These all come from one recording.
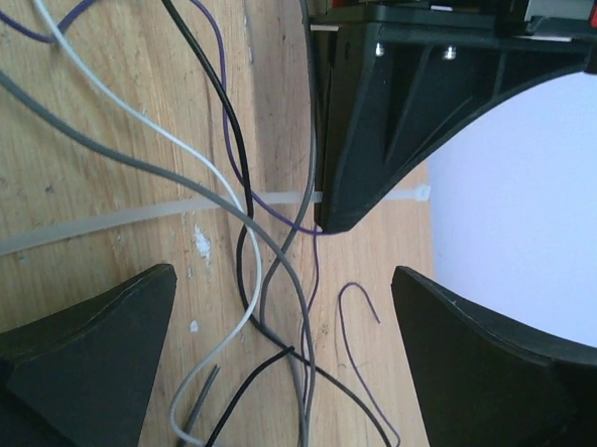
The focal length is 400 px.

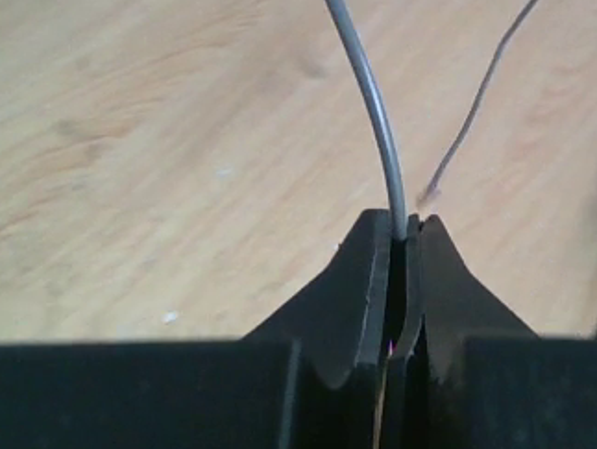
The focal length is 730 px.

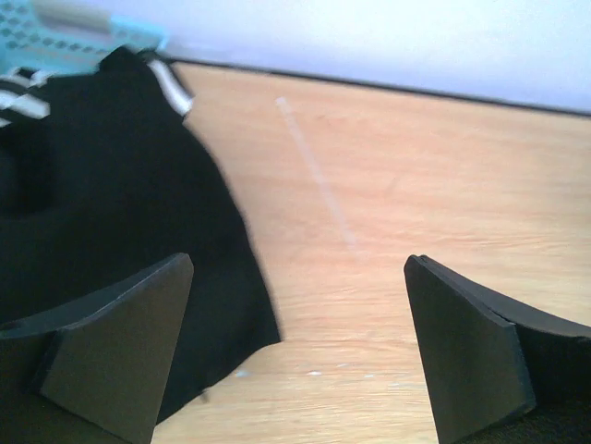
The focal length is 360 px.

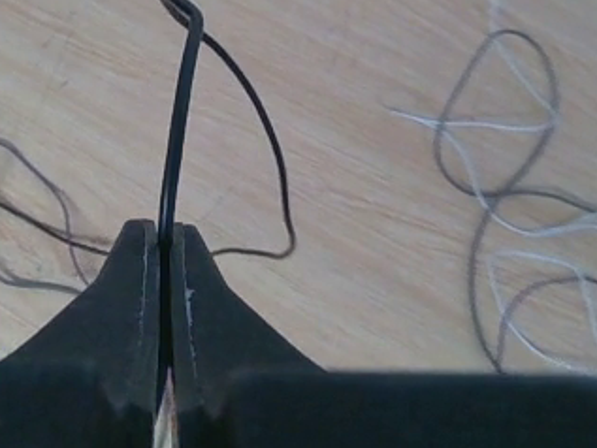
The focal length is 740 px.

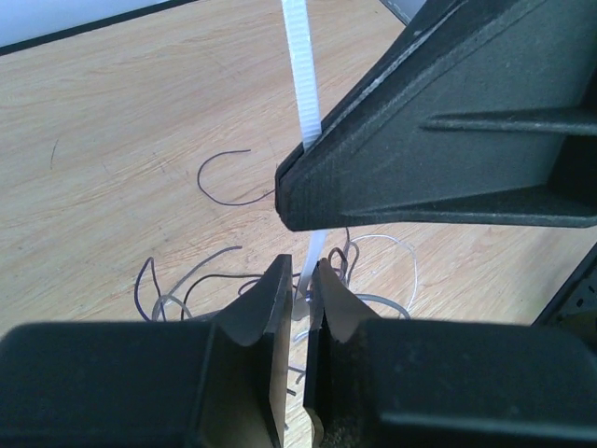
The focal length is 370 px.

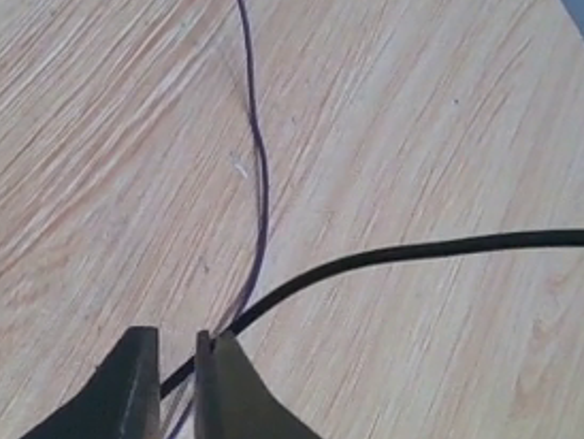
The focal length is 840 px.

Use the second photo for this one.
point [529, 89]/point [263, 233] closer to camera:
Point [263, 233].
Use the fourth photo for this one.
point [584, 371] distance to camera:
49.7 cm.
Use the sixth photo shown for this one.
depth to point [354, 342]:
29.0 cm.
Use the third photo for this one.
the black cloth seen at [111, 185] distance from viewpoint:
26.5 cm.
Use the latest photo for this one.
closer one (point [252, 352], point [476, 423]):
Point [252, 352].
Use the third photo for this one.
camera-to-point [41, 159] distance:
26.1 cm.
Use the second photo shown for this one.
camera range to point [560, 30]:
59.0 cm.
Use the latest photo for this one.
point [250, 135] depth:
26.9 cm.
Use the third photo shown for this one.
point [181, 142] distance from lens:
33.8 cm.
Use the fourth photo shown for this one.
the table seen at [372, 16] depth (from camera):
51.3 cm.
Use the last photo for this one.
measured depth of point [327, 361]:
27.8 cm.
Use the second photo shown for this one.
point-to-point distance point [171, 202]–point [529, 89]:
29.9 cm.
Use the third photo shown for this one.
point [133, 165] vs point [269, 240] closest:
Point [133, 165].
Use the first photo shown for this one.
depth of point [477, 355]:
8.5 cm.
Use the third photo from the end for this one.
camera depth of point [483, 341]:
48.2 cm.
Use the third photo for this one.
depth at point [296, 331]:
34.8 cm.
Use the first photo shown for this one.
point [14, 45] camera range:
11.3 cm.
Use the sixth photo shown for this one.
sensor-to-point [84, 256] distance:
21.6 cm.
